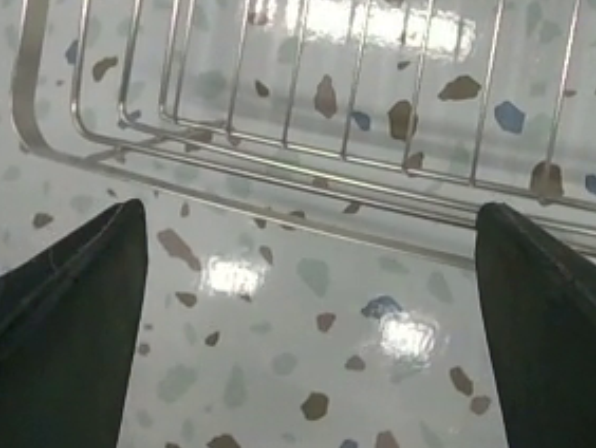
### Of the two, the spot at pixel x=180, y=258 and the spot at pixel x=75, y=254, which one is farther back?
the spot at pixel x=180, y=258

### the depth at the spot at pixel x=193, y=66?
43.2 cm

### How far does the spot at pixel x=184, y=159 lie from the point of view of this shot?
43.1 cm

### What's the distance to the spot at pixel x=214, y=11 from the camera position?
42.3 cm

